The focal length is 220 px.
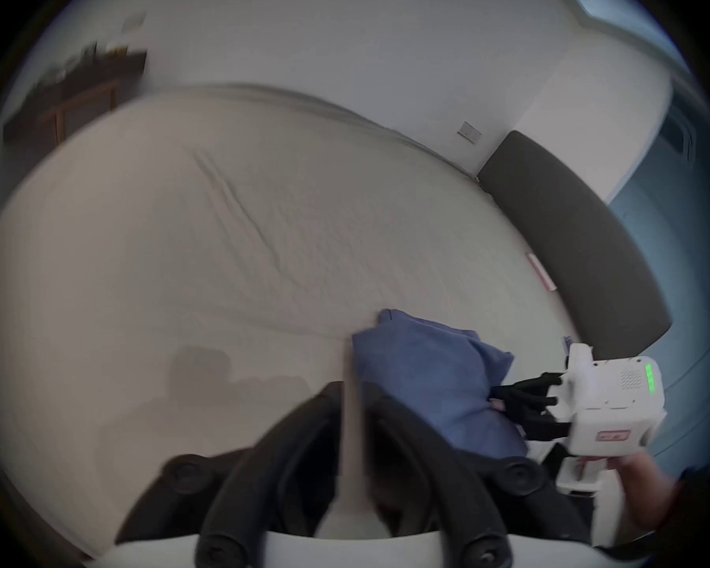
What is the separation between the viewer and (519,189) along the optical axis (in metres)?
1.04

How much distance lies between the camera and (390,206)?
1.372 ft

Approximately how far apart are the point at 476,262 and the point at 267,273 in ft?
1.42

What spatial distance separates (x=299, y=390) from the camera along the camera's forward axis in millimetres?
160

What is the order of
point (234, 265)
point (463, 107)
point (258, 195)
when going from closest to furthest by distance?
point (234, 265), point (258, 195), point (463, 107)

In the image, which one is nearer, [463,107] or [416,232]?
[416,232]

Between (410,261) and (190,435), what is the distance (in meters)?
0.33

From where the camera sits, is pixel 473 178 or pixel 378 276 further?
pixel 473 178

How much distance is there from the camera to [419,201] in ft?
1.67

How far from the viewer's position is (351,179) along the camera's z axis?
423 millimetres

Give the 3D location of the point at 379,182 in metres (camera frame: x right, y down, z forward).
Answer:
(0.056, -0.228, 0.472)

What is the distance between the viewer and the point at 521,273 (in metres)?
0.61

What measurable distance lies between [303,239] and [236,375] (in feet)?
0.57

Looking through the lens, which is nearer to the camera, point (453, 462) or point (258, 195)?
point (453, 462)

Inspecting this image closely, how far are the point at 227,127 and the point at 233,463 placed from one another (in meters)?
0.60

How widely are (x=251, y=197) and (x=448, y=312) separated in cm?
32.1

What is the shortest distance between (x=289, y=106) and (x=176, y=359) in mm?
920

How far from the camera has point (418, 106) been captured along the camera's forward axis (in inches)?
39.03

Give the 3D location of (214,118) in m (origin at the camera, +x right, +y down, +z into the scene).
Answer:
(-0.362, -0.432, 0.400)

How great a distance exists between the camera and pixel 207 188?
0.25 meters

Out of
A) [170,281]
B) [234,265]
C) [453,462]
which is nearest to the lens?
[453,462]

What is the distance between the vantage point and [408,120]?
1061 millimetres

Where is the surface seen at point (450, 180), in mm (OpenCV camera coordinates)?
(417, -452, 856)
